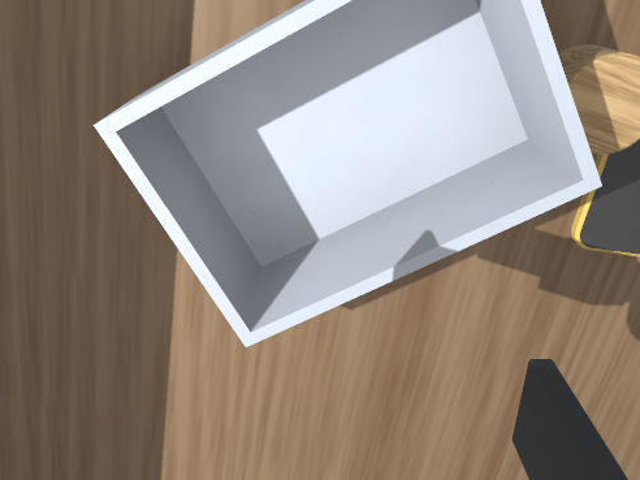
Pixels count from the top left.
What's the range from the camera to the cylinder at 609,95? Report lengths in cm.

25.1

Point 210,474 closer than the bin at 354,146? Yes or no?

No

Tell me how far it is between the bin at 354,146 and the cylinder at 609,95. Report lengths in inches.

4.6

